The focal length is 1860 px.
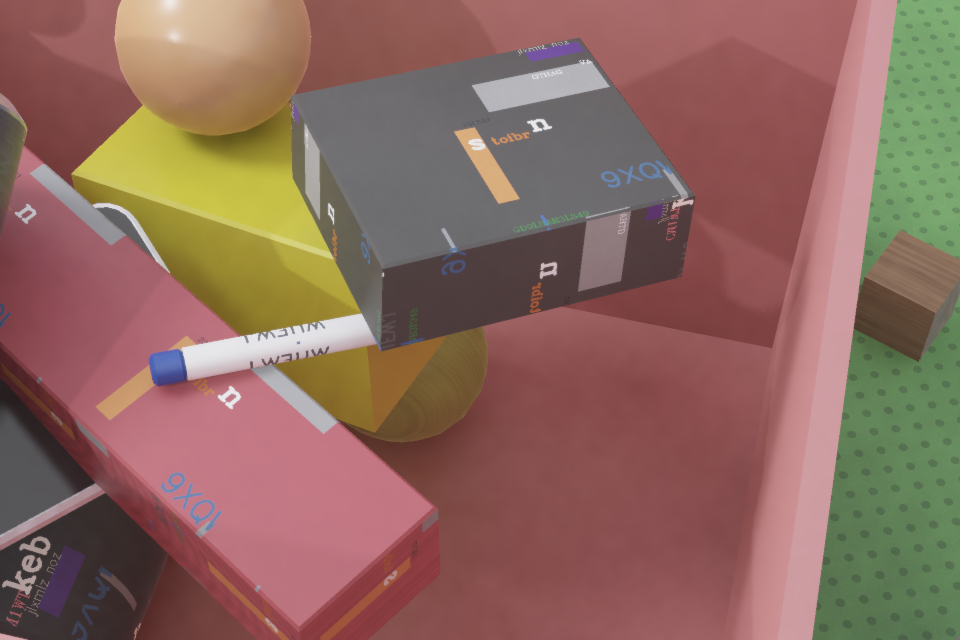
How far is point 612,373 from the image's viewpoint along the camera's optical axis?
2.198 ft

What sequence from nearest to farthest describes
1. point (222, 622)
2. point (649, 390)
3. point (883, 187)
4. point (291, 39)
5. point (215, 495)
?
point (215, 495)
point (291, 39)
point (222, 622)
point (649, 390)
point (883, 187)

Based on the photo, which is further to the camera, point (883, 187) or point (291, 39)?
point (883, 187)

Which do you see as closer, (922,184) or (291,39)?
(291,39)

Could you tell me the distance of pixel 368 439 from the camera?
0.648 metres

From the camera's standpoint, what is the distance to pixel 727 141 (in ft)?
1.991

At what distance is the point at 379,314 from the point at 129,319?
0.070 m

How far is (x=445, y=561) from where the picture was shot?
617 millimetres

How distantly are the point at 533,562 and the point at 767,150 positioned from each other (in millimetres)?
156

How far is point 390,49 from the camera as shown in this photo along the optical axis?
610 mm

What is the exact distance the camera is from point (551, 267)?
0.472 m

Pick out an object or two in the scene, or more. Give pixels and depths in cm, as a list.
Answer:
- box [487,191]: 47.0 cm
- cube [908,295]: 66.5 cm

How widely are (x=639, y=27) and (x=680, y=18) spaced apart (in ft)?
0.045

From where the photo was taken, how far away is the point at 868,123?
445mm

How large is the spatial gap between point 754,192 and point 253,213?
0.183 m

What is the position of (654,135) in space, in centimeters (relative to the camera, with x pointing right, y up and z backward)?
(5.8, 6.1, -61.2)

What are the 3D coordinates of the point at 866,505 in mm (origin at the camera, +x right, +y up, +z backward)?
(133, -64, -641)

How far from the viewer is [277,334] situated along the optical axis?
1.553 ft
